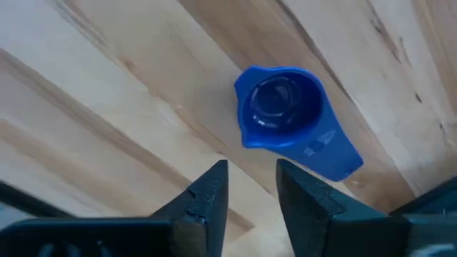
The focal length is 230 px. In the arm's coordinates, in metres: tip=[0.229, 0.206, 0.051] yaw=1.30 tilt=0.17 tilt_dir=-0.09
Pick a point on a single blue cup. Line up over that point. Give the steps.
Single blue cup: at (283, 111)
Where the gripper would land: (248, 125)
Offset right in the image ≈ 0.026 m
Offset up in the image ≈ 0.001 m
Image right, in the arm's axes = (cos(yaw), sin(yaw)) = (cos(1.30), sin(1.30)) = (0.267, 0.964)
Image up, in the arm's axes = (-sin(yaw), cos(yaw)) = (-0.964, 0.267)
Move = offset right × image right + offset up × image up = 0.026 × (0.267, 0.964) + 0.001 × (-0.964, 0.267) = (0.006, 0.025) m
Target = tip + move = (0.229, 0.206) + (0.006, 0.025) = (0.235, 0.231) m
Length of the move = √(0.006² + 0.025²) = 0.026 m
Lined up before moving (within 0.02 m)? 0.026 ≥ 0.02, so no
